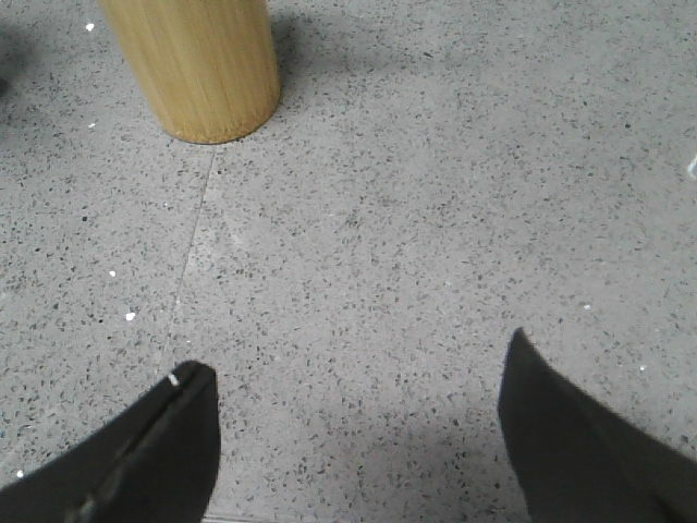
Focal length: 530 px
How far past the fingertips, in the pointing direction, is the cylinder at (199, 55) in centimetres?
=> 18.1 cm
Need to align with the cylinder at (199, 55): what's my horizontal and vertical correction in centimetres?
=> 7.5 cm left and 6.7 cm up
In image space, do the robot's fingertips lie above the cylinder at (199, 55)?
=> no
